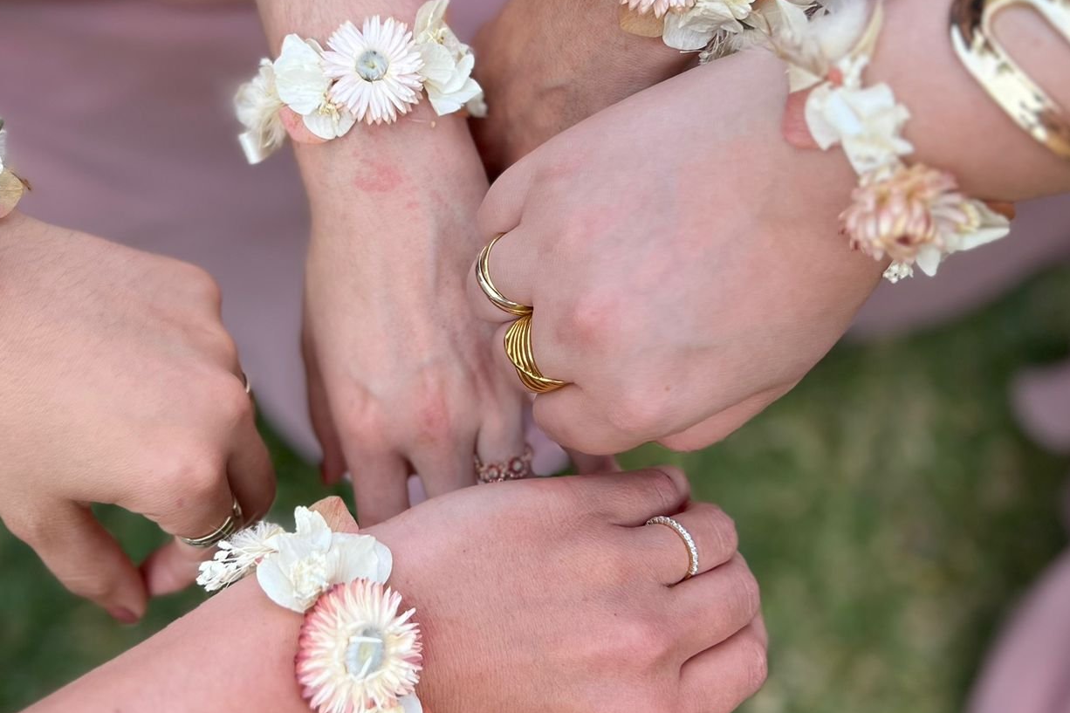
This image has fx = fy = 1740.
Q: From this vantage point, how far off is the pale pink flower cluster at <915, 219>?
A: I'd estimate 44.3cm.
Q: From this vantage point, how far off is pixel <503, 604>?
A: I'd estimate 49.9cm.
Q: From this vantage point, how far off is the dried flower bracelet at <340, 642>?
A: I'd estimate 47.2cm.
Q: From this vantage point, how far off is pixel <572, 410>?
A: I'd estimate 50.1cm.
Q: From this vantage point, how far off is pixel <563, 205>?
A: I'd estimate 48.9cm.
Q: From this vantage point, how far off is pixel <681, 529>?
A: I'd estimate 52.6cm.
